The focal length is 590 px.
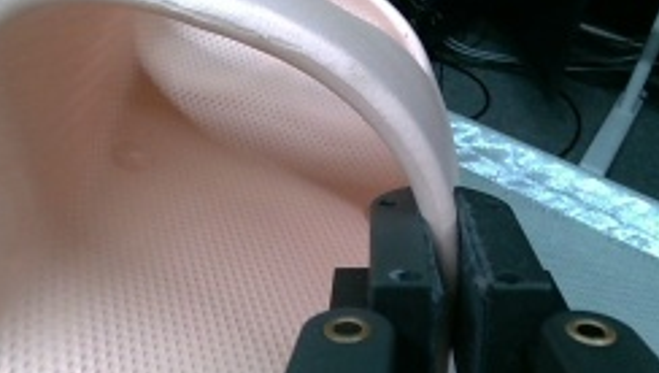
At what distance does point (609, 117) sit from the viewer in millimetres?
1654

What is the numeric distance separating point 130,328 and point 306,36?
10.0 centimetres

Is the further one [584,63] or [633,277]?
[584,63]

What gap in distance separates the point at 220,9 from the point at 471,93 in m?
1.768

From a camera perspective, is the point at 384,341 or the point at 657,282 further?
the point at 657,282

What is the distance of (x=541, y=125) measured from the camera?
5.505ft

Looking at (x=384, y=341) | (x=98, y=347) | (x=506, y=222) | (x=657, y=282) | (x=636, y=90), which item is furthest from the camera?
(x=636, y=90)

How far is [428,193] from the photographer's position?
0.317 feet

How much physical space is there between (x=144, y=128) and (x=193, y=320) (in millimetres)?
59

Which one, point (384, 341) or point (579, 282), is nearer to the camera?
point (384, 341)

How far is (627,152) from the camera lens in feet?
5.209

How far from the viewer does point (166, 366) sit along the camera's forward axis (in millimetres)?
149

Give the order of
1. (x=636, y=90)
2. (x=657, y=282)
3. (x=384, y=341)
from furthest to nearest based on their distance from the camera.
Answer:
(x=636, y=90) → (x=657, y=282) → (x=384, y=341)

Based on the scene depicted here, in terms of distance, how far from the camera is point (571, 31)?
4.639 ft

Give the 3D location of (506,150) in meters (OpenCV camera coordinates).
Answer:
(0.063, -0.013, 0.204)

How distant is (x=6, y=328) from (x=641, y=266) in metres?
0.176

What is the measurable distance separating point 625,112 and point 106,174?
1762 millimetres

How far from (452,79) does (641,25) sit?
574 millimetres

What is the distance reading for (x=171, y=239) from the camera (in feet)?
0.569

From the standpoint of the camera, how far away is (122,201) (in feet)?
0.573

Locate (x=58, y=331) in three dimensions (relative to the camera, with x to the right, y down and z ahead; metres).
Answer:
(-0.067, 0.036, 0.150)

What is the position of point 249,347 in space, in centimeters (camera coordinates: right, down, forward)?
(-2.1, 4.3, 15.7)

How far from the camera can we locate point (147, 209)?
0.176m
